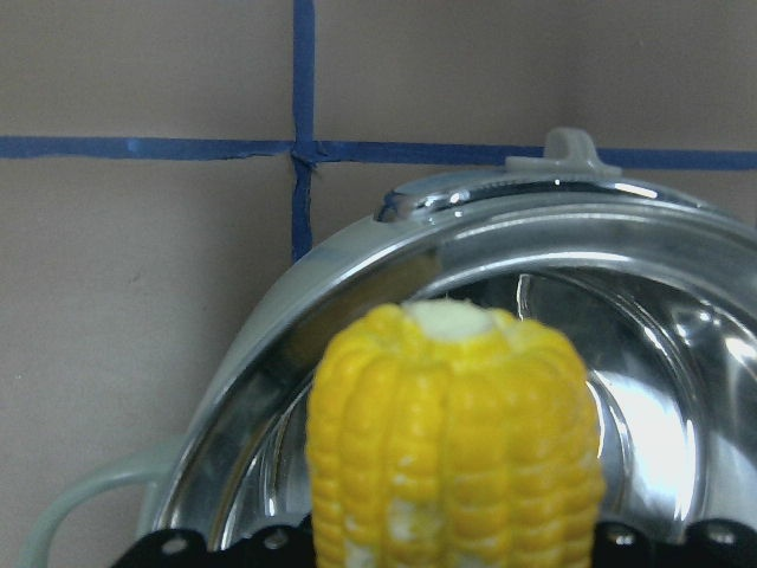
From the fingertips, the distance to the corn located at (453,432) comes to 6.6 centimetres.
